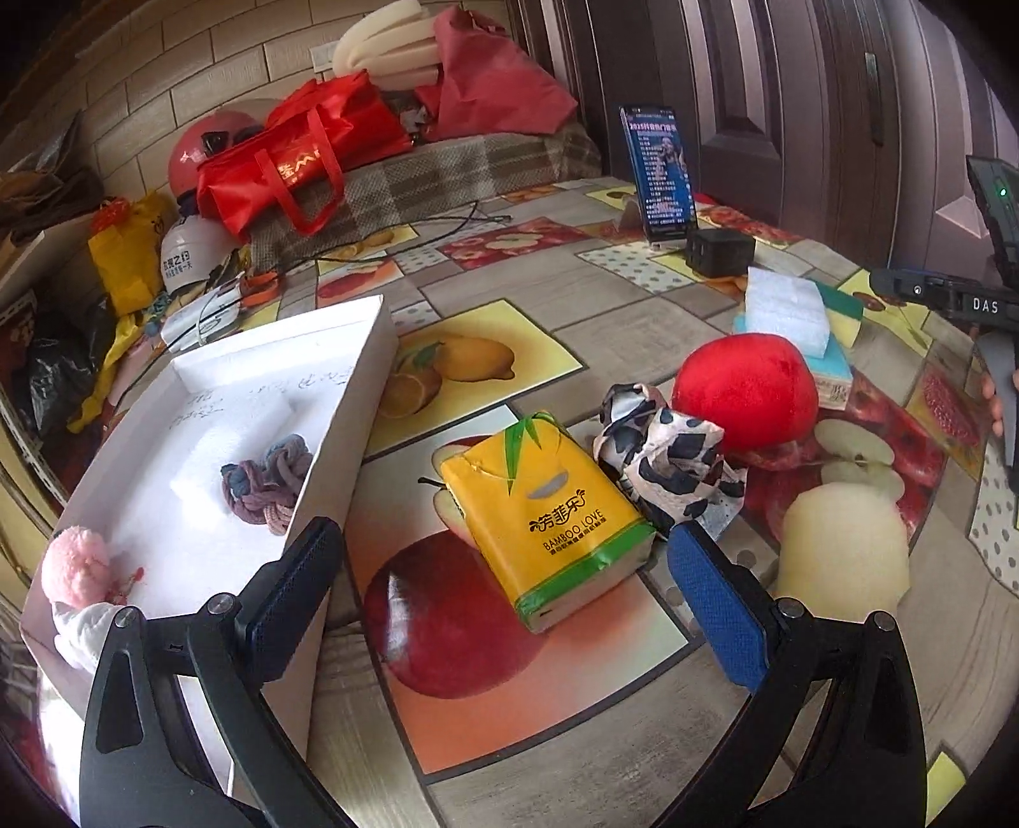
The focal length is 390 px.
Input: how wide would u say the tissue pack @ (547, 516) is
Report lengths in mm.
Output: approx. 53 mm
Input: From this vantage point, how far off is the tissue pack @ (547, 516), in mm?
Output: approx. 131 mm
